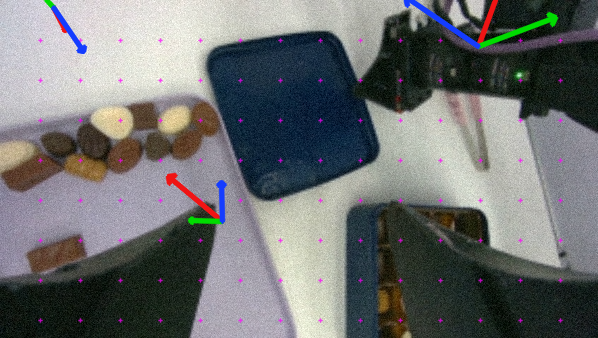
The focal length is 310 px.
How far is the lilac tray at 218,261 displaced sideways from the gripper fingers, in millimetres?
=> left 86 millimeters
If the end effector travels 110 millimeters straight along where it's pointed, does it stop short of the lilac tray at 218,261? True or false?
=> false
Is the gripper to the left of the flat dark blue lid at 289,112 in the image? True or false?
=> false
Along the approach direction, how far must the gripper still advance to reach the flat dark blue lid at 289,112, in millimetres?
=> 211 millimeters
